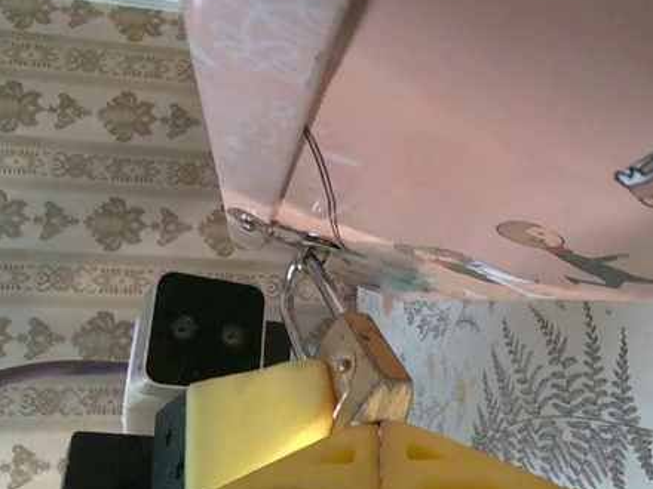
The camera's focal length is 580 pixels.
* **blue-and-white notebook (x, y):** blue-and-white notebook not visible
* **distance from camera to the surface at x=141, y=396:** 20.8 centimetres
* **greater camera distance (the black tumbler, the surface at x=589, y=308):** no black tumbler in view
